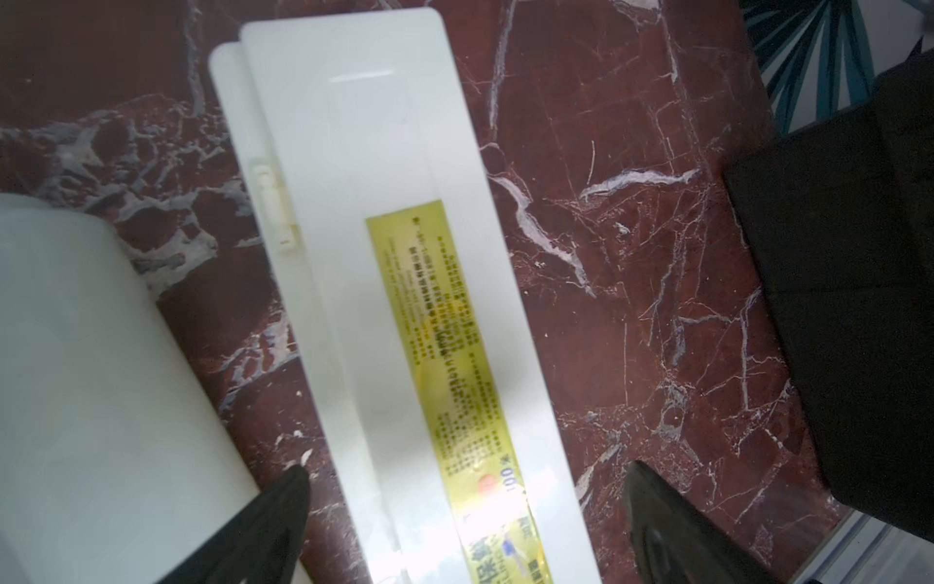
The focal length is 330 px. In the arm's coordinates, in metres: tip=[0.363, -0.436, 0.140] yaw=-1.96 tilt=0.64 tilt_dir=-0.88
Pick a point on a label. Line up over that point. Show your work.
Label: at (413, 244)
Where the gripper would land: (439, 440)
Error right in the picture ≈ -0.010 m
Error up in the picture ≈ 0.069 m
Picture right, in the arm's axes = (cos(yaw), sin(yaw)) = (cos(-1.96), sin(-1.96)) = (-0.379, -0.925)
Picture up, in the arm's axes = (-sin(yaw), cos(yaw)) = (0.925, -0.379)
Move = error right × picture right + error up × picture up = -0.010 × (-0.379, -0.925) + 0.069 × (0.925, -0.379) = (0.068, -0.017) m
Goal = tip + move = (0.363, -0.436) + (0.068, -0.017) = (0.431, -0.453) m
Distance to move = √(0.068² + (-0.017)²) = 0.070 m
Already lined up (within 0.02 m)? 0.070 ≥ 0.02, so no
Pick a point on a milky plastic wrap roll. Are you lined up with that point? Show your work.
Milky plastic wrap roll: at (124, 477)
Where the gripper would land: (439, 440)
Error right in the picture ≈ -0.112 m
Error up in the picture ≈ -0.011 m
Picture right, in the arm's axes = (cos(yaw), sin(yaw)) = (cos(-1.96), sin(-1.96)) = (-0.379, -0.925)
Picture up, in the arm's axes = (-sin(yaw), cos(yaw)) = (0.925, -0.379)
Move = error right × picture right + error up × picture up = -0.112 × (-0.379, -0.925) + (-0.011) × (0.925, -0.379) = (0.032, 0.108) m
Goal = tip + move = (0.363, -0.436) + (0.032, 0.108) = (0.395, -0.328) m
Distance to move = √(0.032² + 0.108²) = 0.113 m
Lined up (within 0.02 m)? 0.113 ≥ 0.02, so no
